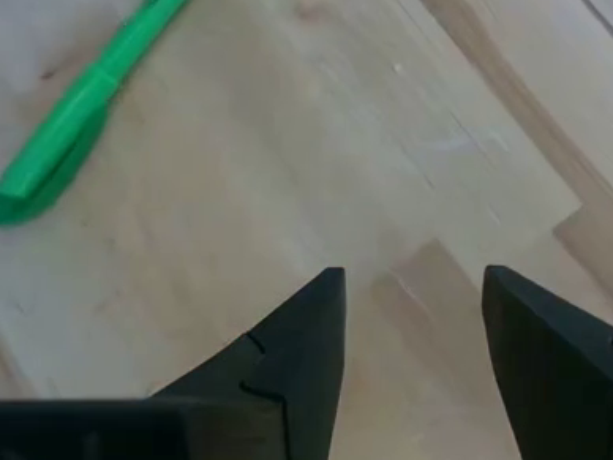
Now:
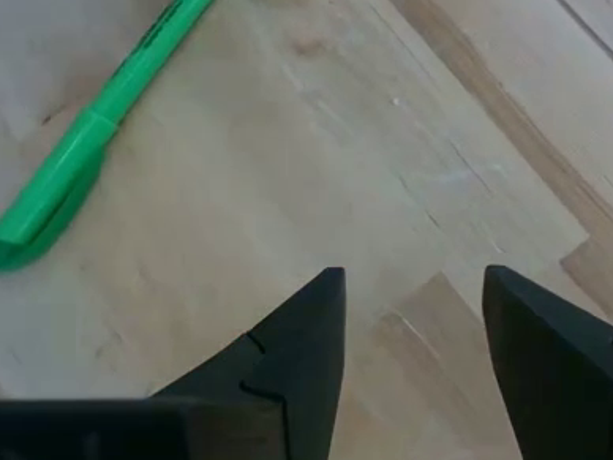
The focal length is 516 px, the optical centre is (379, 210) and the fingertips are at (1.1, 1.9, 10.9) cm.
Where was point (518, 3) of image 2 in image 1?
out of view
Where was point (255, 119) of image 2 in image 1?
[256, 81]
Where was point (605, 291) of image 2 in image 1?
[596, 259]
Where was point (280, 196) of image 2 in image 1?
[280, 158]
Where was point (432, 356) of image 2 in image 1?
[426, 317]
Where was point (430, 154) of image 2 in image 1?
[430, 120]
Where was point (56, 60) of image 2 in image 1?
[57, 17]
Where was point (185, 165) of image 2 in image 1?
[187, 125]
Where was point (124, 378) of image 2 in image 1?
[127, 334]
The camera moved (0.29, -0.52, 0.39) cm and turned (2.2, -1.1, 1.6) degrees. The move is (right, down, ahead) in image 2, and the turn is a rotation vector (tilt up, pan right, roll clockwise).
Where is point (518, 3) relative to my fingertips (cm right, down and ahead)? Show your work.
Match in image 1: out of view, so can't triangulate
Depth by eye: about 17.4 cm
Right of the camera = (x - centre x) * depth / focal length = (518 - 379) * 17.4 / 516 = 4.7 cm
Down from the camera = (y - centre y) * depth / focal length = (3 - 210) * 17.4 / 516 = -7.0 cm
From the fingertips = (right, down, depth) - fingertips = (4.7, -7.0, 17.4) - (1.1, 1.9, 10.9) = (3.6, -8.9, 6.5) cm
Between the fingers? no
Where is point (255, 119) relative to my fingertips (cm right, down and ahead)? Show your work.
Match in image 1: (256, 81)
Lens distortion: small
Without the rotation = (256, 81) rotated by (-2.2, 1.1, -1.6) degrees = (264, 106)
Shift in y = 106 - 119 = -13 px
Pixels from centre = 106 - 210 = -104 px
Depth = (focal length * move down - pixels from centre * move ahead) / shift = (516 * (-0.52) - (-104) * 0.39) / (-13) = (-268.32 - (-40.56)) / (-13) = -227.76 / (-13) = 17.5 cm
Right of the camera = (x - centre x) * depth / focal length = (255 - 379) * 17.5 / 516 = -4.2 cm
Down from the camera = (y - centre y) * depth / focal length = (119 - 210) * 17.5 / 516 = -3.1 cm
From the fingertips = (right, down, depth) - fingertips = (-4.2, -3.1, 17.5) - (1.1, 1.9, 10.9) = (-5.3, -5.0, 6.6) cm
Between the fingers? no
